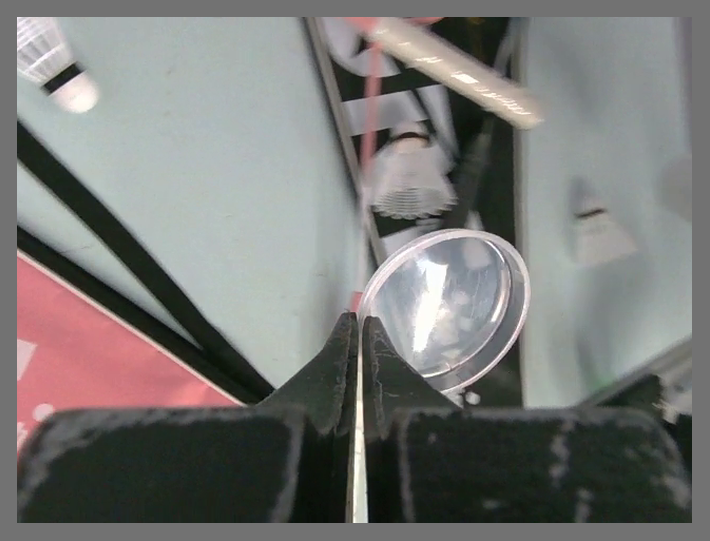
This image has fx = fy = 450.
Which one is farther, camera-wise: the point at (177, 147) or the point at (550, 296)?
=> The point at (550, 296)
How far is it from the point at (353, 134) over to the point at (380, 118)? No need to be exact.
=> Approximately 30 mm
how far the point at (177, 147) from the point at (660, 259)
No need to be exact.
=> Approximately 597 mm
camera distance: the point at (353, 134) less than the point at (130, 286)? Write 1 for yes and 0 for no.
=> 0
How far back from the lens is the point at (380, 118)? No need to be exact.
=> Approximately 385 mm
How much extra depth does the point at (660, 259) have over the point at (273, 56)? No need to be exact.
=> Approximately 230 mm
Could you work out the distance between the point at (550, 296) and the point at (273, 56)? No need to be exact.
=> Approximately 374 mm
